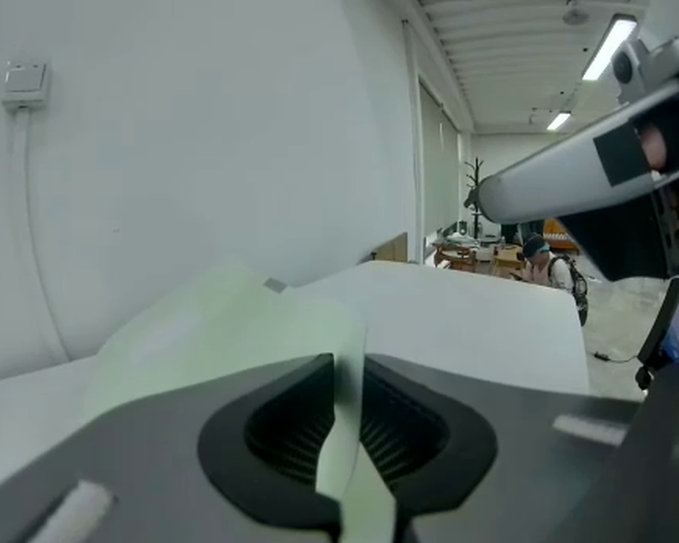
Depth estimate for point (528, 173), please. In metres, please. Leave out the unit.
0.084
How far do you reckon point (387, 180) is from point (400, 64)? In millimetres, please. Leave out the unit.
907
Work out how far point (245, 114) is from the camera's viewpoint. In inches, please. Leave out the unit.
19.8
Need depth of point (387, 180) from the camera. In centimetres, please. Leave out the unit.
119.1
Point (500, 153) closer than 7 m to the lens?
yes
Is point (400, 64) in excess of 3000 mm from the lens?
no
